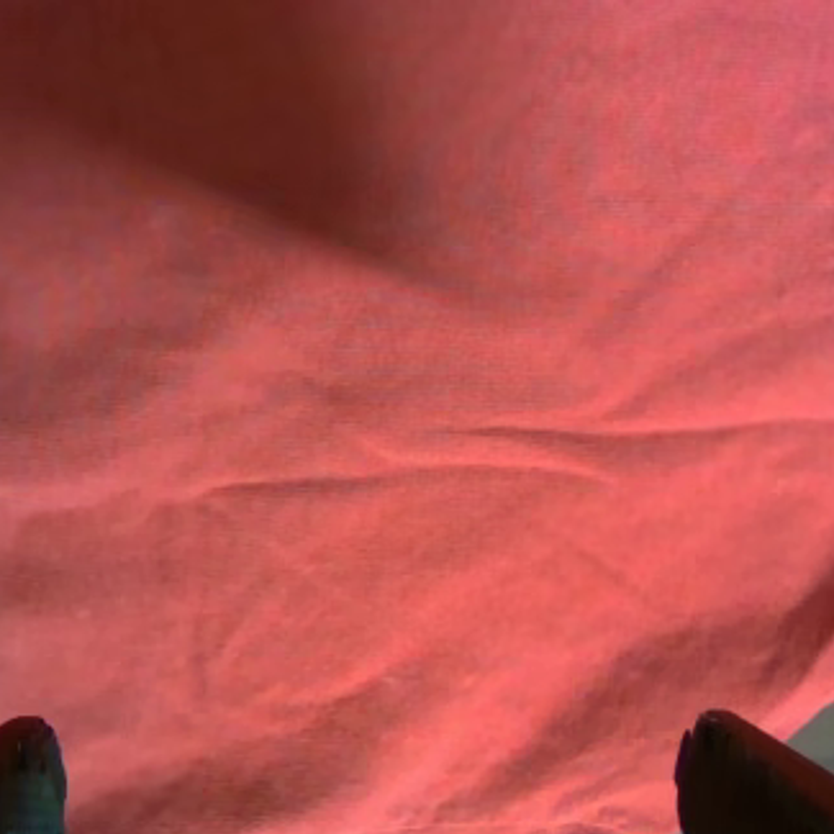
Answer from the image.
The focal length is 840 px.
Please tell me how far I should go up or down in the gripper's own frame to center on the orange-red fabric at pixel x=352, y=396.
up by 15 millimeters
Find the depth of the orange-red fabric.
A) 155 millimeters B) 267 millimeters
A
left/right distance from the fingertips to the orange-red fabric
left by 3 millimeters
